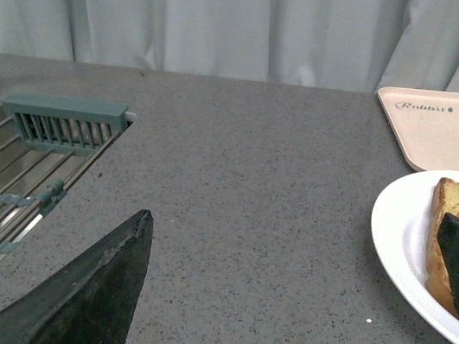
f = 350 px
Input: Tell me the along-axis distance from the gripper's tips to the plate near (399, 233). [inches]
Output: 6.6 in
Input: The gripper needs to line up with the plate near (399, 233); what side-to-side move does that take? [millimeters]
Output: right by 121 mm
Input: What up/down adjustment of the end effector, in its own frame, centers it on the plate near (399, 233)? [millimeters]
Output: down by 151 mm
